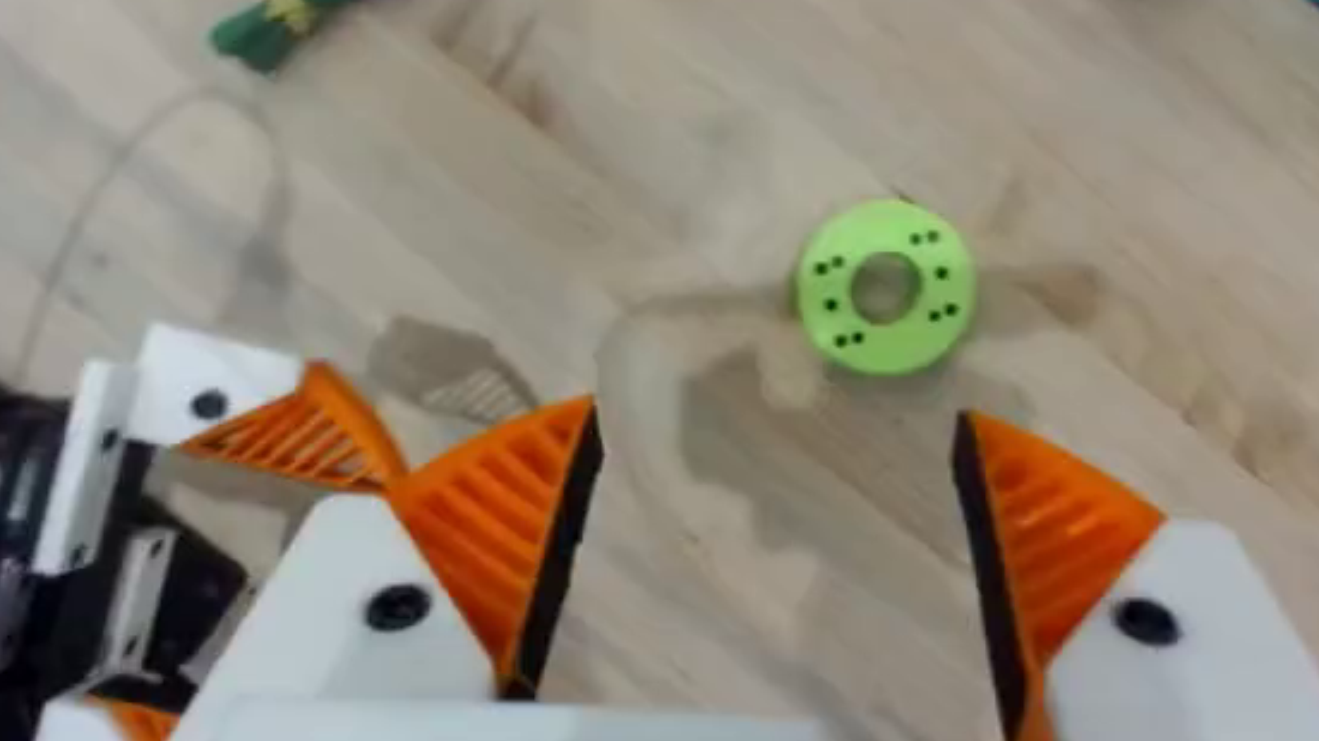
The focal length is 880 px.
I'd like to know the width of the lime-green disc at pixel (x=888, y=226). Measure in inches. A rough figure will do. Just the number.
=> 3
What's the camera depth reading for the lime-green disc at pixel (x=888, y=226), in inches? A rough figure will do. Just the number.
=> 17
